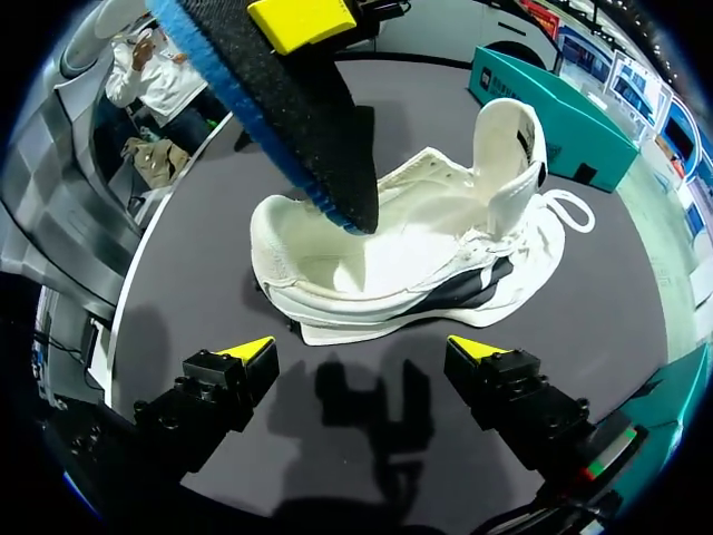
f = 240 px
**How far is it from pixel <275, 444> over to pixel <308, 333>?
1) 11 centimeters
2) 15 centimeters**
1

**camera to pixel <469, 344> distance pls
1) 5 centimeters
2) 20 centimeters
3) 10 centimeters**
3

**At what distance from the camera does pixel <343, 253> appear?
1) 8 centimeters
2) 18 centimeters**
2

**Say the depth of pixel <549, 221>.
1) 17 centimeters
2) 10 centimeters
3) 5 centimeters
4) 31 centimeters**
1

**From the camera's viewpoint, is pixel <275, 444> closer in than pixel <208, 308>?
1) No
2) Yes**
2

